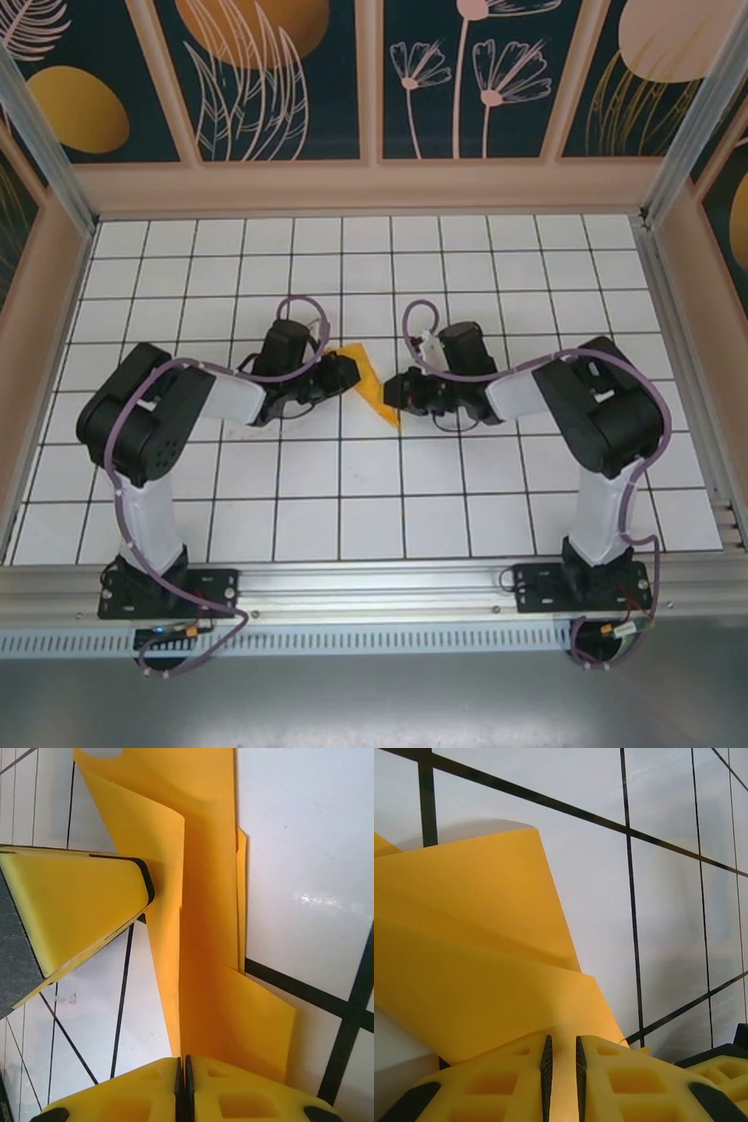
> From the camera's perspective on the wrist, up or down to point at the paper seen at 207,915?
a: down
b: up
b
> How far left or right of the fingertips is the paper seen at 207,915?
right by 0.7 cm
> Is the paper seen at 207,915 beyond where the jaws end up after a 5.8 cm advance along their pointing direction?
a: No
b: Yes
a
